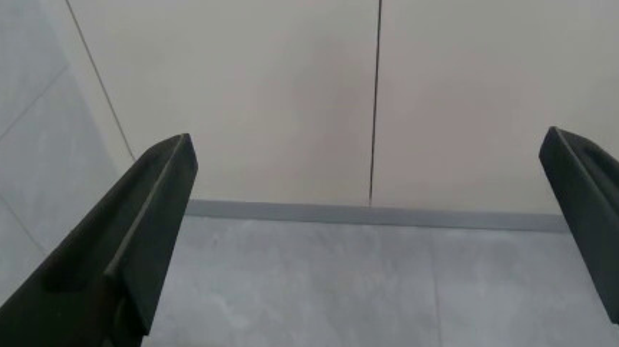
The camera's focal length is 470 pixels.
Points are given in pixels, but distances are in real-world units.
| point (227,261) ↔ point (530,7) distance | 0.70 m |
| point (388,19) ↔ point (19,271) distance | 0.59 m |
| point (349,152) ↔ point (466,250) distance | 0.35 m |
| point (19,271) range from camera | 0.64 m |
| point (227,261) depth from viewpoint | 0.95 m |
